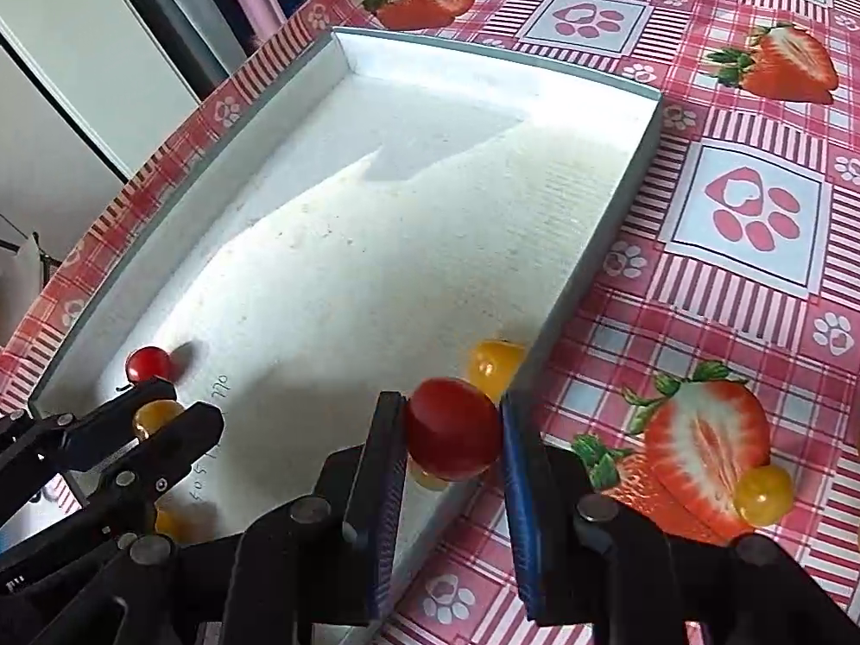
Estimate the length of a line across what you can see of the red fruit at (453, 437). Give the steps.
Actual size ≈ 2.3 cm
Edges: (453, 378), (453, 481)
Size in pixels = 481 − 378 = 103 px
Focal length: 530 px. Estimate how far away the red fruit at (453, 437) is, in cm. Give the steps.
Depth = focal length × actual size ÷ size in pixels = 530 × 2.3 ÷ 103 = 11.8 cm
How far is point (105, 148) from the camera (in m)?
1.087
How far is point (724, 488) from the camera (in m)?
0.156
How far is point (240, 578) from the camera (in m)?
0.061
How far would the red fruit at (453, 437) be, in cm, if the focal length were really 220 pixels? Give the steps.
Depth = focal length × actual size ÷ size in pixels = 220 × 2.3 ÷ 103 = 4.9 cm
